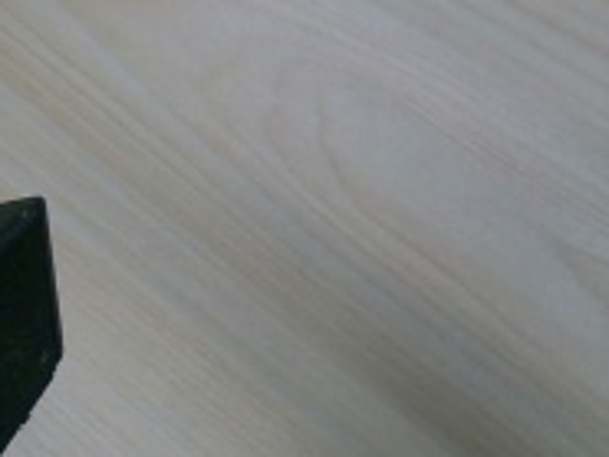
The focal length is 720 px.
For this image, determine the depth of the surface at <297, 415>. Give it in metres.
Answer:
0.168 metres
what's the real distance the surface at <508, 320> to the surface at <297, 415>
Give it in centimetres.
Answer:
5.3 centimetres
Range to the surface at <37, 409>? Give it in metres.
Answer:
0.176 metres
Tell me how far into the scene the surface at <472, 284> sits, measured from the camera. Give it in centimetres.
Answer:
17.0 centimetres
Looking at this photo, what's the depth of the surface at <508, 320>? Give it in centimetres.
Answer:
16.7 centimetres
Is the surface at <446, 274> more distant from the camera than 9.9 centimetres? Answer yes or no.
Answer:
yes
